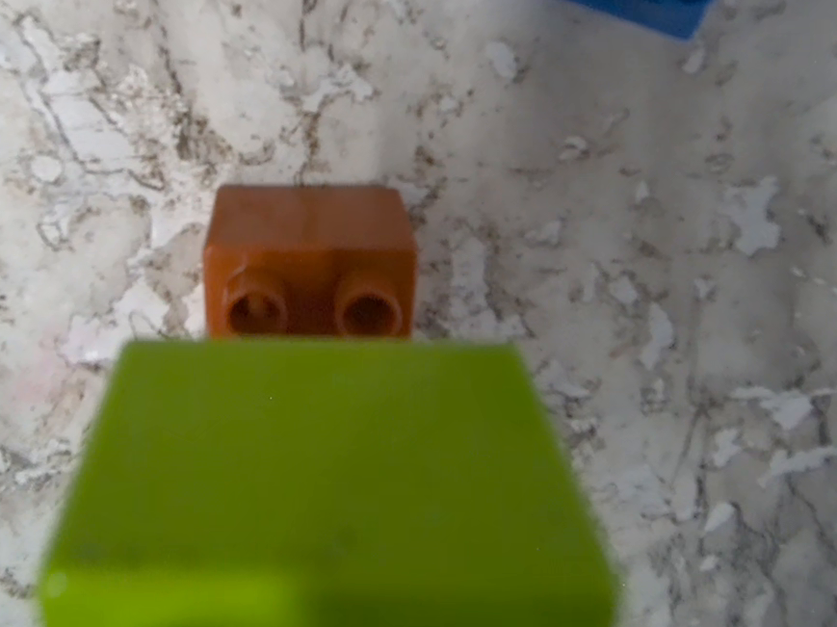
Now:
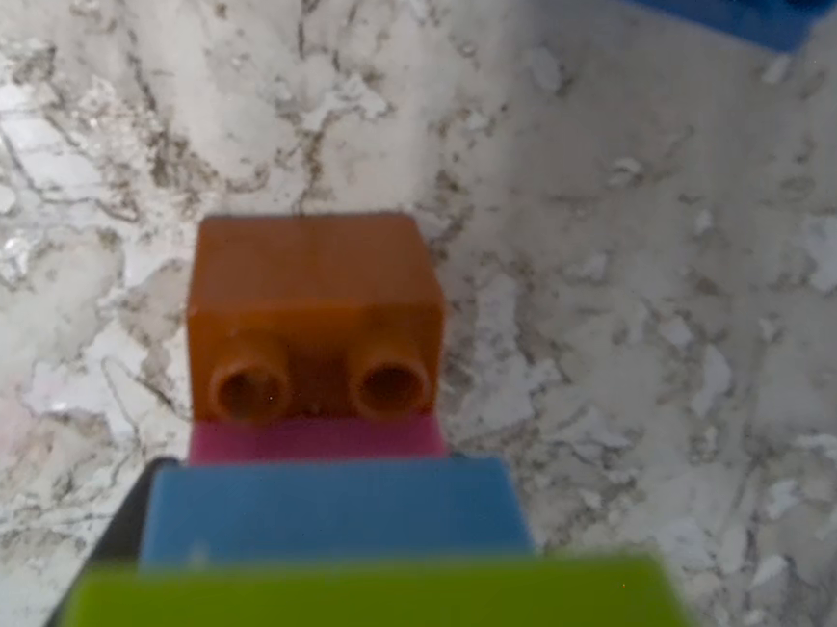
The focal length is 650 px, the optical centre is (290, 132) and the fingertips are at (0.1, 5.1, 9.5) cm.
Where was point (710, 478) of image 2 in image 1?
[660, 427]
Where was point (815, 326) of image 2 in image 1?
[743, 286]
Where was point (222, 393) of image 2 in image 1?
[231, 315]
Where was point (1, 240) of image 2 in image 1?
[48, 205]
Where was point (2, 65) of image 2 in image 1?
[55, 55]
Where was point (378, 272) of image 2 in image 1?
[361, 224]
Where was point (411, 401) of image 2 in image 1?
[387, 329]
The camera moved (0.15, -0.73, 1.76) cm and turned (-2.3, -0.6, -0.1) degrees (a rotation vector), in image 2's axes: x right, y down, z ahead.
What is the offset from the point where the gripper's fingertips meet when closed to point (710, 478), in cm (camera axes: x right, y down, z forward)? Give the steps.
In image 1: (660, 427)
Lens distortion: small
Without the rotation = (660, 427) rotated by (2.3, 0.6, 0.1) degrees = (662, 398)
Disparity in y = 398 − 478 = -80 px
Pixels from centre = 398 − 132 = 266 px
Depth = (focal length × move down − pixels from centre × move ahead) / disparity = (650 × (-0.73) − 266 × 1.76) / (-80) = (-474.5 − 468.16) / (-80) = -942.66 / (-80) = 11.8 cm
Right of the camera ≈ 7.6 cm
Down from the camera ≈ 5.9 cm
From the fingertips = (right, down, depth) − fingertips = (7.6, 5.9, 11.8) − (0.1, 5.1, 9.5) = (7.5, 0.8, 2.3) cm
Between the fingers? no
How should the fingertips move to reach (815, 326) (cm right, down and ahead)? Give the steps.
In image 1: (743, 286)
Lens distortion: small
Without the rotation = (743, 286) rotated by (2.3, 0.6, 0.1) degrees = (749, 261)
Disparity in x = 749 − 815 = -66 px
Pixels from centre = 749 − 290 = 459 px
Depth = (focal length × move right − pixels from centre × move ahead) / disparity = (650 × 0.15 − 459 × 1.76) / (-66) = (97.5 − 807.84) / (-66) = -710.34 / (-66) = 10.8 cm
Right of the camera ≈ 8.7 cm
Down from the camera ≈ 3.0 cm
From the fingertips = (right, down, depth) − fingertips = (8.7, 3.0, 10.8) − (0.1, 5.1, 9.5) = (8.6, -2.1, 1.3) cm
Between the fingers? no
